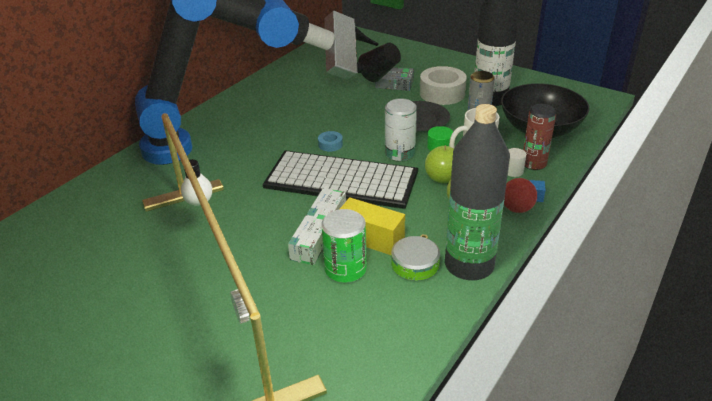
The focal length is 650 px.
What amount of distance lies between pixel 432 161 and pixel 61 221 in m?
0.745

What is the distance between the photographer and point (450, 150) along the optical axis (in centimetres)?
130.7

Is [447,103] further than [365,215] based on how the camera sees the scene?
Yes

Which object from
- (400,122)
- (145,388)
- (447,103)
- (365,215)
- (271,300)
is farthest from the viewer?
(447,103)

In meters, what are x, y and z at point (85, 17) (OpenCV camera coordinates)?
(-0.539, -0.365, 1.287)

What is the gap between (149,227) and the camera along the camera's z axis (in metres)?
1.251

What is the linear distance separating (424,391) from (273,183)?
1.871 ft

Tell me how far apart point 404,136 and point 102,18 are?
66.5 cm

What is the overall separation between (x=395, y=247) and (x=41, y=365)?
0.595m

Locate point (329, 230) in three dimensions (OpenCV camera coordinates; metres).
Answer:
(-0.044, 0.049, 1.060)

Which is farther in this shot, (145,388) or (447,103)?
(447,103)

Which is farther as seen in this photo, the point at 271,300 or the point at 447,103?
the point at 447,103

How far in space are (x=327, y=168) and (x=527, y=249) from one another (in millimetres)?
445

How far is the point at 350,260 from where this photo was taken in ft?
3.553

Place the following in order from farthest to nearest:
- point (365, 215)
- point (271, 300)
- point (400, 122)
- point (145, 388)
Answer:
point (400, 122) → point (365, 215) → point (271, 300) → point (145, 388)

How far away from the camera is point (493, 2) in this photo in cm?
144.6

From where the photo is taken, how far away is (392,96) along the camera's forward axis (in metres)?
1.638

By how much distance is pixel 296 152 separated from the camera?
1.422 metres

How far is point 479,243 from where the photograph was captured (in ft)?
3.487

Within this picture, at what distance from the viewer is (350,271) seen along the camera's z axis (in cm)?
109.8

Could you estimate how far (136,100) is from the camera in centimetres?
140.0

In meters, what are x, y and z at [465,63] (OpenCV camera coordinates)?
(0.300, -0.377, 1.776)

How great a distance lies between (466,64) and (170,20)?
828mm
